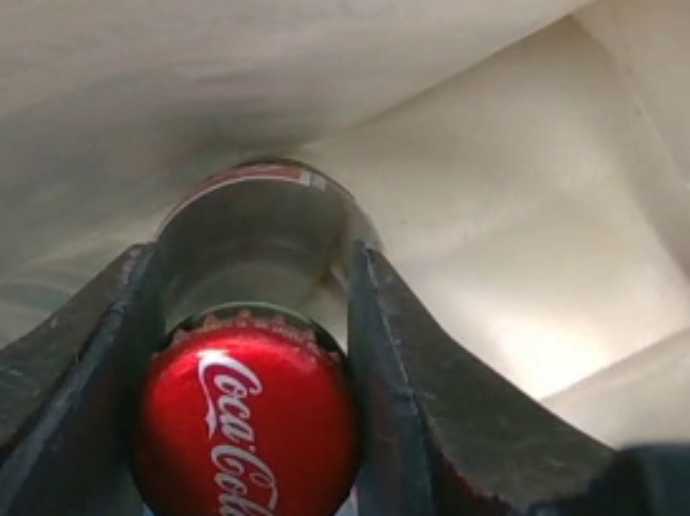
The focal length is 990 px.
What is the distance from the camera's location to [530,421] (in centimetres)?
8.9

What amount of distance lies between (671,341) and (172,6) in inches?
10.05

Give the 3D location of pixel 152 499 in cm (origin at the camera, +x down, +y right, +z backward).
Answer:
(1.5, -1.2, -6.2)

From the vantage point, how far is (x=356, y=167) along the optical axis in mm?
352

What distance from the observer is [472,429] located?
8.4 centimetres

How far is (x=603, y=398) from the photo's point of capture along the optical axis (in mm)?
344

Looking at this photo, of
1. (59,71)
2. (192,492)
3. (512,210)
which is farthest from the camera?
(512,210)

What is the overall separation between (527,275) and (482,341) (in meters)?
0.028

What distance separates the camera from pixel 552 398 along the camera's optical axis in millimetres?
362

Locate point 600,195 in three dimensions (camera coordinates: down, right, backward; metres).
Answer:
(-0.023, 0.090, -0.357)

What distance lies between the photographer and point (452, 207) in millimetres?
357

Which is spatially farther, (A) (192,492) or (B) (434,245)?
(B) (434,245)

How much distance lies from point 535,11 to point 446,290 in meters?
0.173

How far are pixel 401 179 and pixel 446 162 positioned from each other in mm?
17

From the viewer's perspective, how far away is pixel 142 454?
75mm

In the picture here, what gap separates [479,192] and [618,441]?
96 mm

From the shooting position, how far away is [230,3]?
15.8 cm

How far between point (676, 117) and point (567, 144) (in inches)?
2.50

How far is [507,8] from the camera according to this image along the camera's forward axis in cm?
18.9

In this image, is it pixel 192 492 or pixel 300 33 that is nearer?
pixel 192 492

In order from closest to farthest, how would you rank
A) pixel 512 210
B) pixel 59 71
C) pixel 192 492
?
pixel 192 492
pixel 59 71
pixel 512 210

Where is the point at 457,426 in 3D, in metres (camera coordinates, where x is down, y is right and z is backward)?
(0.014, 0.009, -0.084)
